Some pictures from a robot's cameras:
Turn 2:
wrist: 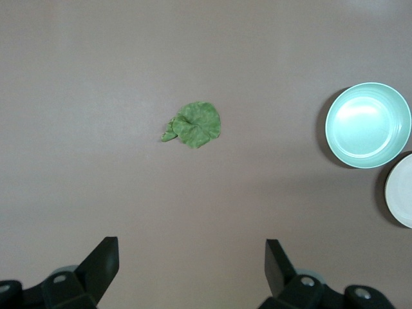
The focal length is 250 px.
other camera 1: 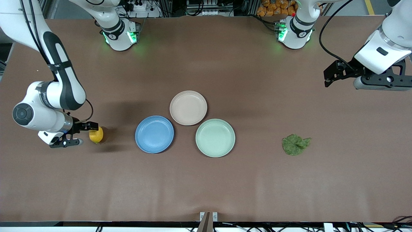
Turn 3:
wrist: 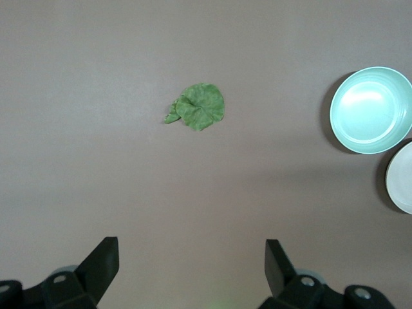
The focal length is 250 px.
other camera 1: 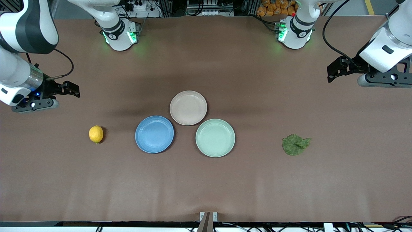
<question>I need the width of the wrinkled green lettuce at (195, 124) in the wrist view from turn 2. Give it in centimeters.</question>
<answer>That'd be about 11.7 centimetres.</answer>
